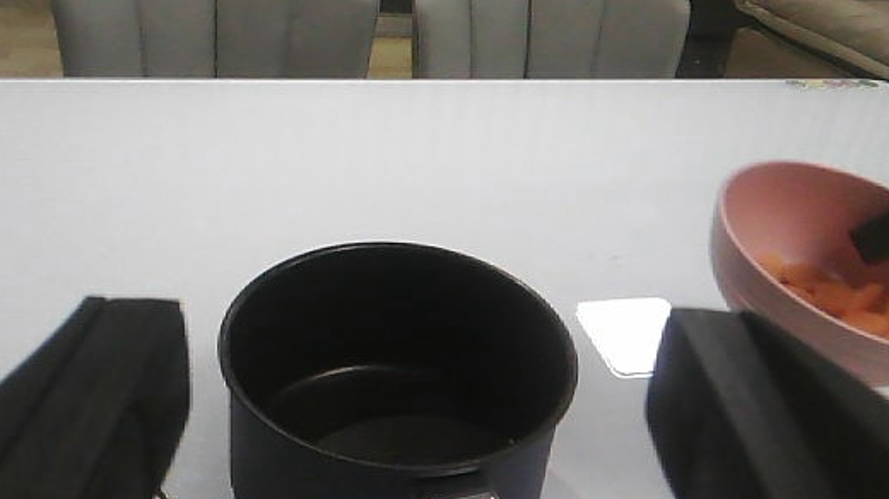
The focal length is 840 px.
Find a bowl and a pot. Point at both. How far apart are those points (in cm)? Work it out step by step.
Bowl: pixel (790, 211), depth: about 44.1 cm
Pot: pixel (399, 375), depth: about 50.0 cm
Difference in the image plane: about 22.9 cm
Depth difference = 50.0 - 44.1 = 5.9 cm
Distance = sqrt(difference in the image plane^2 + depth difference^2) = sqrt(22.9^2 + 5.9^2) = 23.6 cm
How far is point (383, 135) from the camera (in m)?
0.815
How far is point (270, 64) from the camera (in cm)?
134.6
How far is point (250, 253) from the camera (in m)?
0.609
